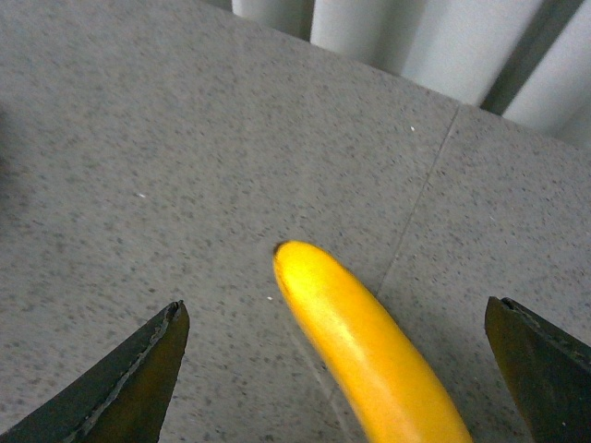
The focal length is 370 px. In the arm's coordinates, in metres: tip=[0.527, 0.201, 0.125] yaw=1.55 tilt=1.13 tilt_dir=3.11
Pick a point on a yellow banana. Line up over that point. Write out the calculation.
Yellow banana: at (401, 403)
Where the gripper would land: (303, 381)
Offset right in the image ≈ 0.035 m
Offset up in the image ≈ -0.015 m
Image right, in the arm's axes = (cos(yaw), sin(yaw)) = (cos(1.55), sin(1.55)) = (0.021, 1.000)
Image up, in the arm's axes = (-sin(yaw), cos(yaw)) = (-1.000, 0.021)
Move = offset right × image right + offset up × image up = 0.035 × (0.021, 1.000) + (-0.015) × (-1.000, 0.021) = (0.016, 0.035) m
New position = tip + move = (0.527, 0.201) + (0.016, 0.035) = (0.543, 0.236) m
Length of the move = √(0.016² + 0.035²) = 0.038 m
Lined up already (within 0.02 m)? 0.038 ≥ 0.02, so no
